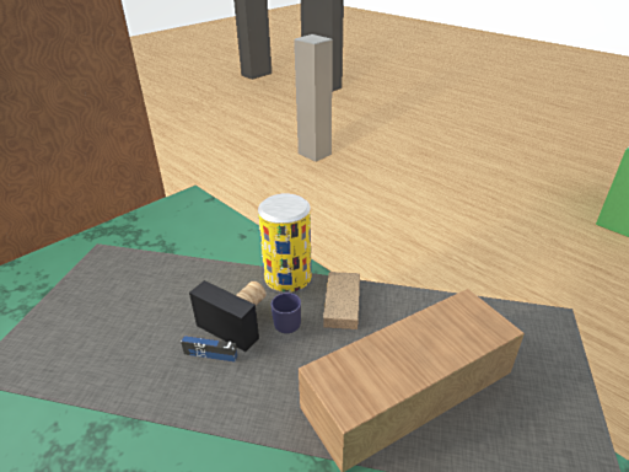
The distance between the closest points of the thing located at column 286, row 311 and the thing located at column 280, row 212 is 35 millimetres.
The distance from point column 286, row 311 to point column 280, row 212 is 129 millimetres.
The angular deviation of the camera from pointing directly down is 54 deg.
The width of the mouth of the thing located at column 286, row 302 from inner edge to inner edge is 34 millimetres.
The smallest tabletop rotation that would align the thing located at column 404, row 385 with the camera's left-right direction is 30 deg.
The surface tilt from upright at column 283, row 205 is 90 deg.
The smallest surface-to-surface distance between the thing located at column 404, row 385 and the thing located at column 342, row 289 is 61 millimetres.
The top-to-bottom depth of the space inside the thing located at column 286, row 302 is 33 millimetres.
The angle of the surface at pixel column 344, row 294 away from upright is 90 deg.
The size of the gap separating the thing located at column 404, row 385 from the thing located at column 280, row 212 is 158 millimetres.
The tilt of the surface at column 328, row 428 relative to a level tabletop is 90 deg.
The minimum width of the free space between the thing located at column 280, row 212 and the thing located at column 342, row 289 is 24 millimetres.
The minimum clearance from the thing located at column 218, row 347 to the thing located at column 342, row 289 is 111 millimetres.
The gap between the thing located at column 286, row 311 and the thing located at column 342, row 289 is 28 millimetres.
